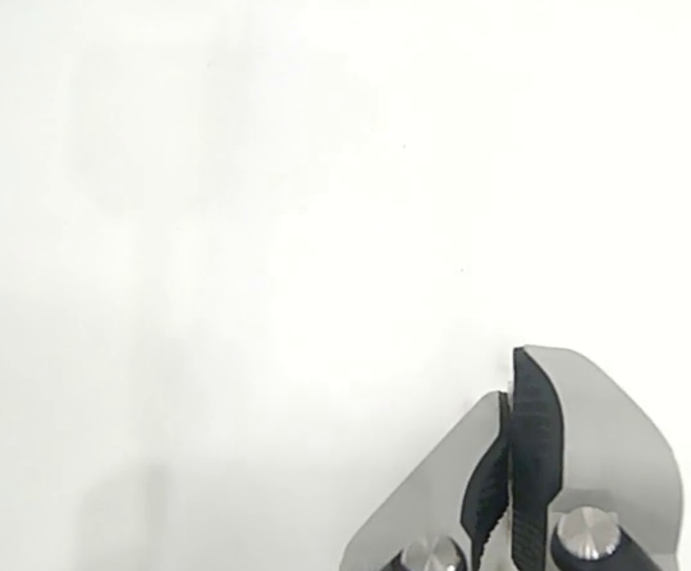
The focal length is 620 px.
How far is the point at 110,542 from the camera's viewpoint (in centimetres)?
13.5

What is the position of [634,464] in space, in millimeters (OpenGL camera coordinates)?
(44, -27, -87)

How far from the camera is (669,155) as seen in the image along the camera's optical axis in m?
0.160

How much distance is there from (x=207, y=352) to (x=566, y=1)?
0.136 m

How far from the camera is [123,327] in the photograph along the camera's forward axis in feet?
0.494

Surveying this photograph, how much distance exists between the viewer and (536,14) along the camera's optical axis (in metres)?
0.175

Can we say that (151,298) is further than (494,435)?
Yes

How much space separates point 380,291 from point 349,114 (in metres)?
0.047

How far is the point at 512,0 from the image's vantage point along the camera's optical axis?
0.177 metres

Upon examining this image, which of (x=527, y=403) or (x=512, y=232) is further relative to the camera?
(x=512, y=232)

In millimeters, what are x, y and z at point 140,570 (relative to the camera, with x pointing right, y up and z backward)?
(-44, -60, -132)

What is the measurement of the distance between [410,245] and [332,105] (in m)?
0.042

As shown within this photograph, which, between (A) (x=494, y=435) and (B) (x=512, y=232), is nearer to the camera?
(A) (x=494, y=435)

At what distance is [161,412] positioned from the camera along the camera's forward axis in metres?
0.143

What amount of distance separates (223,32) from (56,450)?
11.0 centimetres

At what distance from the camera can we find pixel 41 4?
0.180 m

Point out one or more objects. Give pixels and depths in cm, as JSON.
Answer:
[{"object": "counter", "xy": [39, 131], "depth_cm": 16.8}]

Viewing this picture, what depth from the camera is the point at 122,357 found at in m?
0.148
